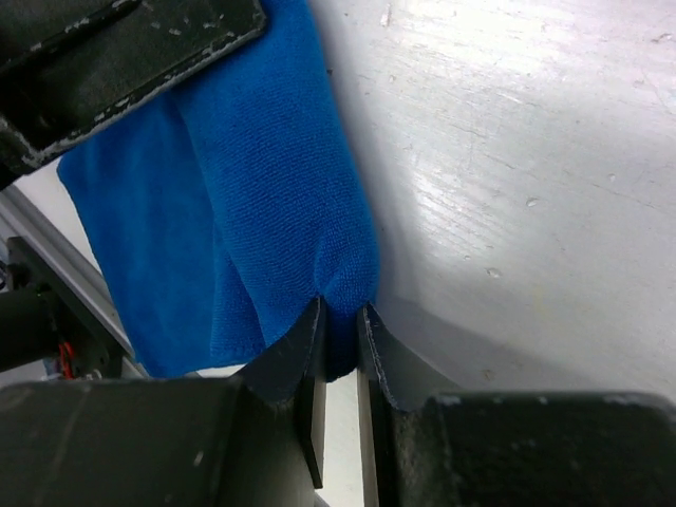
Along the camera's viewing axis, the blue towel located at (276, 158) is 14 cm out.
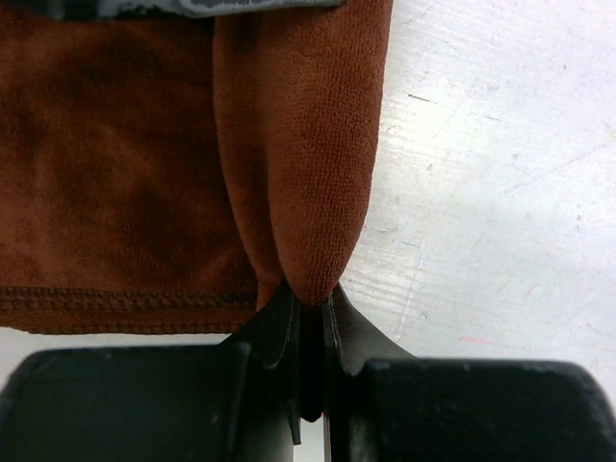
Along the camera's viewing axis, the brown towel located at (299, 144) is 12 cm out.
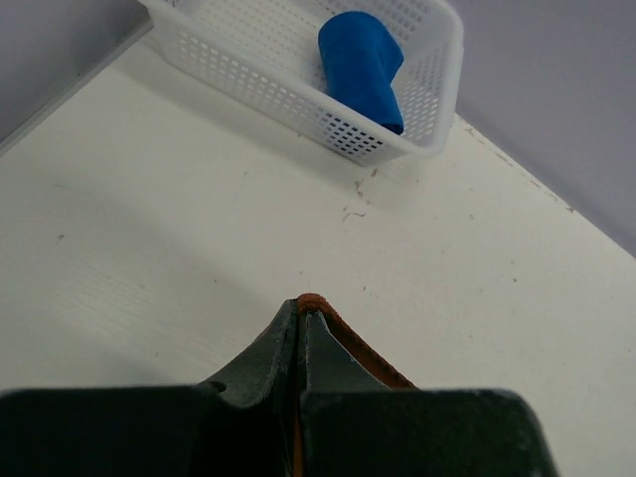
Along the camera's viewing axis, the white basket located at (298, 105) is 40 cm out.
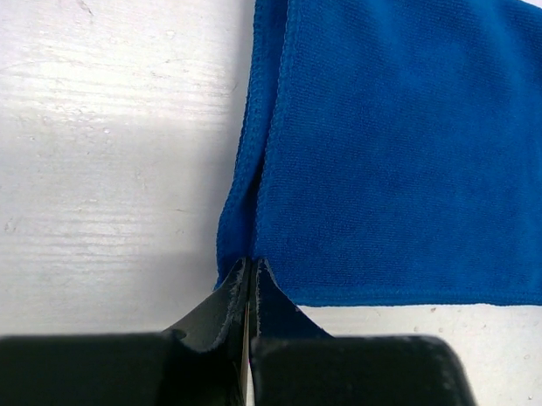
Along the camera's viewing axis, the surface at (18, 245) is 14 cm out.
